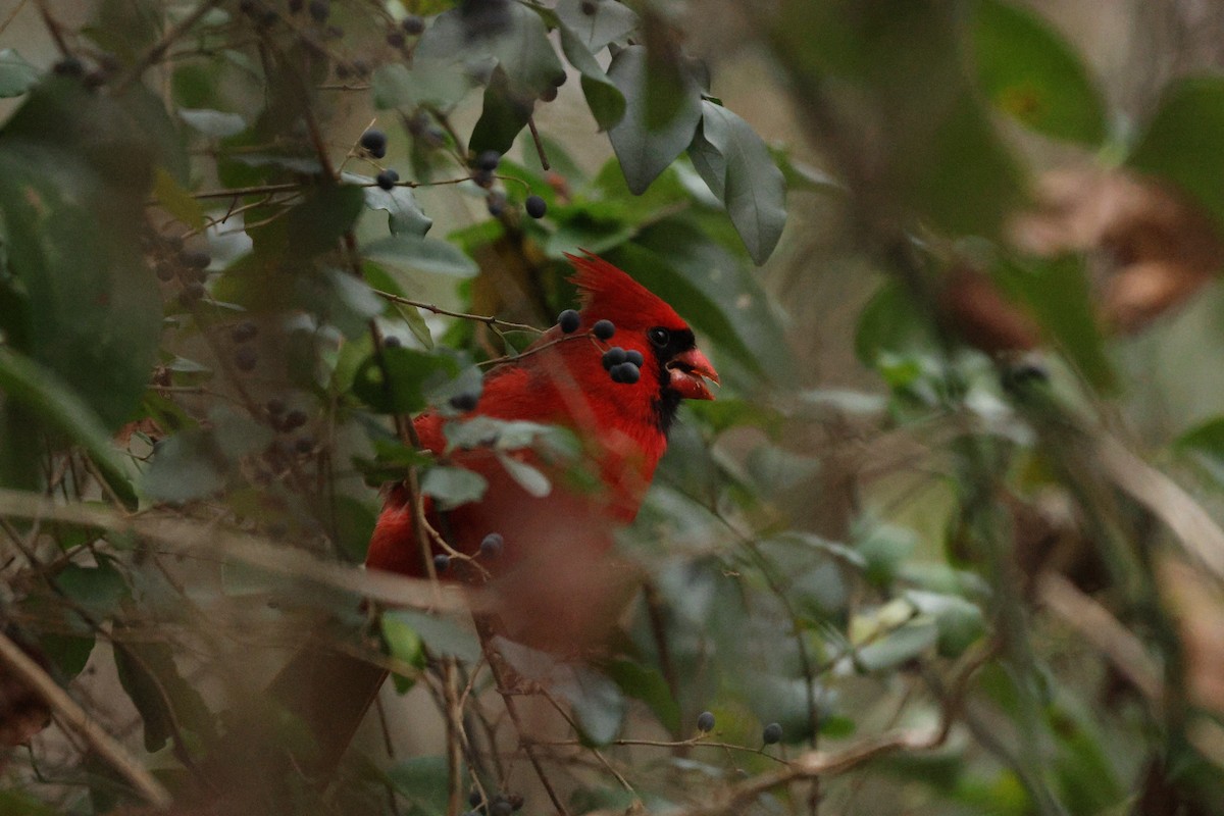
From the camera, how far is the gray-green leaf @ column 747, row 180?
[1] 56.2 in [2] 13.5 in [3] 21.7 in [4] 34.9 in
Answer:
3
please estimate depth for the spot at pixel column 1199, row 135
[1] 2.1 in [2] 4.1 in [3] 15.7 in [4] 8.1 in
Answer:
3
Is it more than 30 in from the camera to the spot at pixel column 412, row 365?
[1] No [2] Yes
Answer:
1
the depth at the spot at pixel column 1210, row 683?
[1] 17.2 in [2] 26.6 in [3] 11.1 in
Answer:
2
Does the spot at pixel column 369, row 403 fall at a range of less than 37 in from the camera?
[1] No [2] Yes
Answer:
2
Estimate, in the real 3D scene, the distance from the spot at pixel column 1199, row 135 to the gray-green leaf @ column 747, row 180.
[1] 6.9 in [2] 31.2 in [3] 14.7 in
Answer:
1
